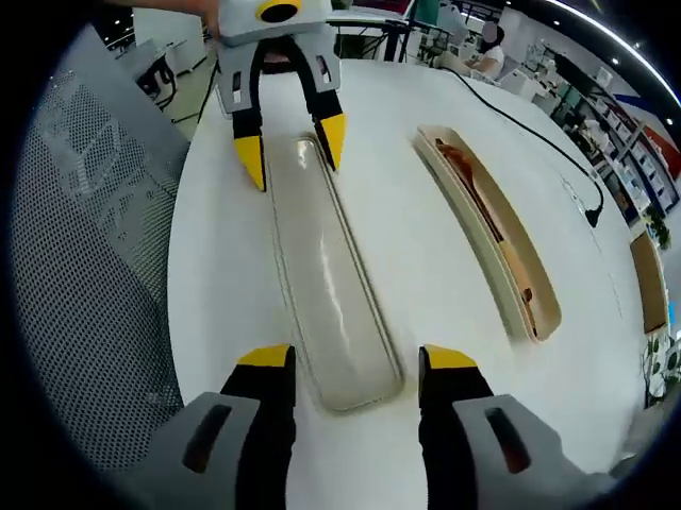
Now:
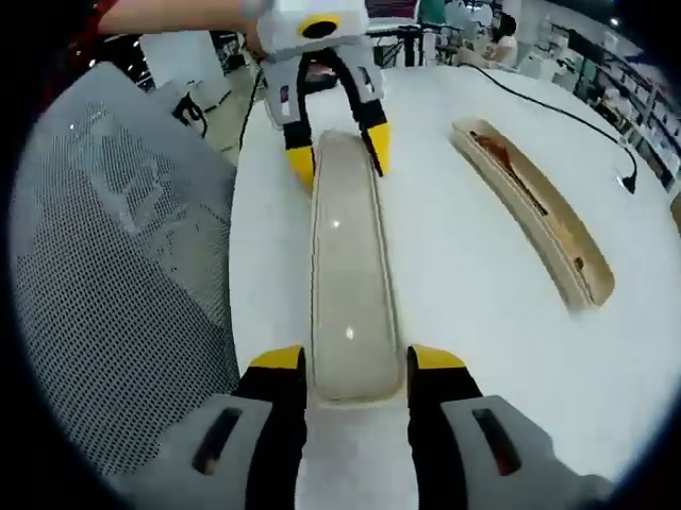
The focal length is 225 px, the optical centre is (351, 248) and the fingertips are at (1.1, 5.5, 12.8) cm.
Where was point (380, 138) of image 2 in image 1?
[334, 131]
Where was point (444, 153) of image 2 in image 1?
[404, 156]
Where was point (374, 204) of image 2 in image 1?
[333, 199]
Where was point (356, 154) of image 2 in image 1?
[310, 146]
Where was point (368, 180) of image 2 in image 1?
[323, 173]
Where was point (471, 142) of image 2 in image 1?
[434, 150]
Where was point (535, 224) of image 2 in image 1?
[488, 248]
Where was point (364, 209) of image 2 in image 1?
[323, 204]
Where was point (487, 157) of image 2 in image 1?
[449, 169]
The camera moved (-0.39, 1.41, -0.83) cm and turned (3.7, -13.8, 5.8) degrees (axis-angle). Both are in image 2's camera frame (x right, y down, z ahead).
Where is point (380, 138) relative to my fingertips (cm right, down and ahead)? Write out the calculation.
Same point in image 1: (334, 131)
Lens distortion: too large to triangulate
Depth by eye ≈ 17.6 cm
Right of the camera ≈ 2.4 cm
Down from the camera ≈ -9.5 cm
Offset = (right, down, depth) − fingertips = (2.4, -9.5, 17.6) − (1.1, 5.5, 12.8) = (1.3, -15.0, 4.8) cm
Between the fingers? no
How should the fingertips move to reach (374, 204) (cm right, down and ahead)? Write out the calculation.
Same point in image 1: (333, 199)
Lens distortion: small
Corrected for the turn = (333, 199) rotated by (-3.7, 13.8, -5.8) degrees = (383, 213)
Shift in x = 383 − 374 = 9 px, too small to triangulate
Depth by eye ≈ 16.1 cm
Right of the camera = (x − centre x) × depth / focal length = (374 − 351) × 16.1 / 225 = 1.6 cm
Down from the camera = (y − centre y) × depth / focal length = (204 − 248) × 16.1 / 225 = -3.1 cm
Offset = (right, down, depth) − fingertips = (1.6, -3.1, 16.1) − (1.1, 5.5, 12.8) = (0.5, -8.6, 3.3) cm
Between the fingers? no
